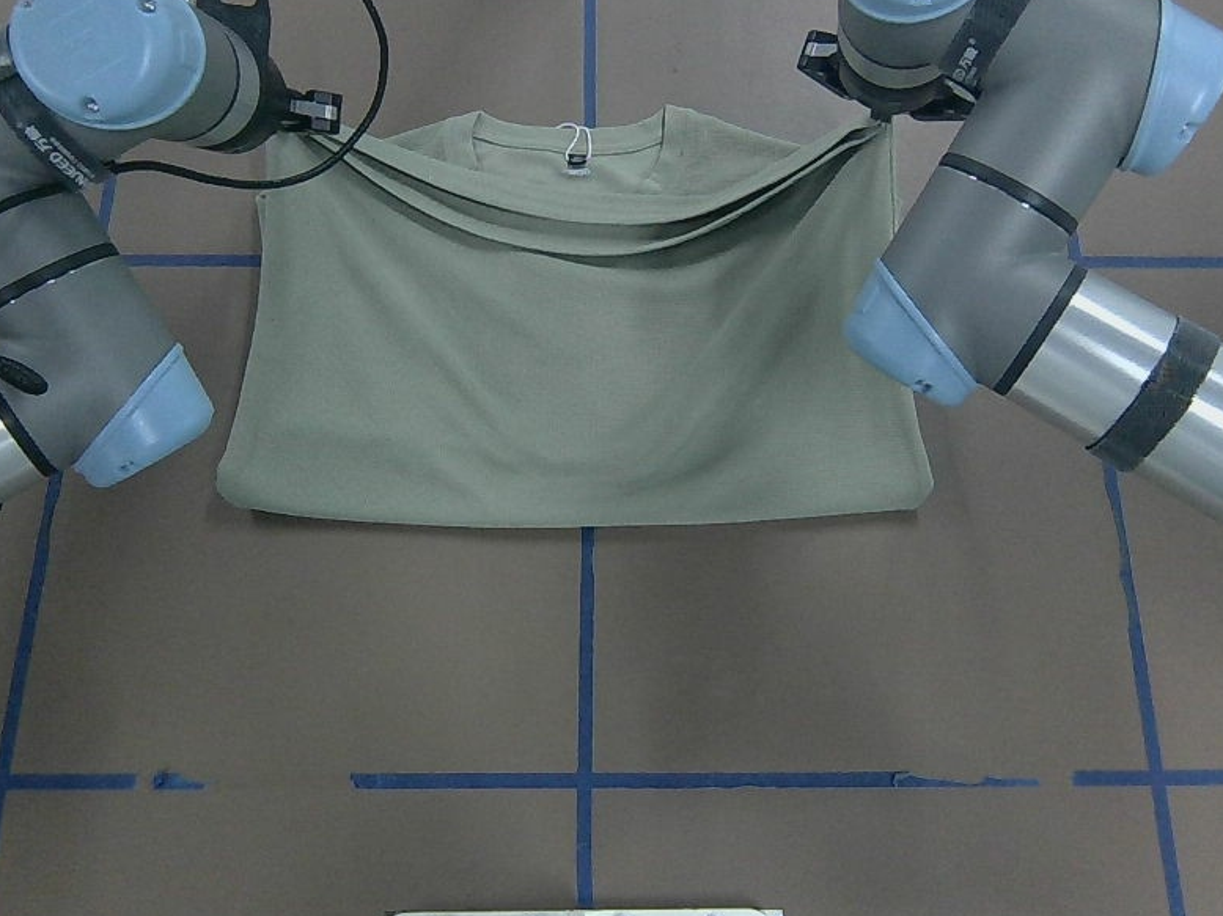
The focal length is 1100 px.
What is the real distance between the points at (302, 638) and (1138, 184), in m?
0.768
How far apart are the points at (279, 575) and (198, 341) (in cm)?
20.3
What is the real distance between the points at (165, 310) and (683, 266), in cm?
41.6
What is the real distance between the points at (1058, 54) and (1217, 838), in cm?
55.3
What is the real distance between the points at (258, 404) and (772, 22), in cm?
55.4
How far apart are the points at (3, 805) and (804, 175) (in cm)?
73.3
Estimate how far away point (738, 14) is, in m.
0.986
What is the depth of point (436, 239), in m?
0.884
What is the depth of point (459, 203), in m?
0.891
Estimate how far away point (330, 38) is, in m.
0.976
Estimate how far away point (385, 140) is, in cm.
92.6
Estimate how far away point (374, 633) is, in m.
0.791
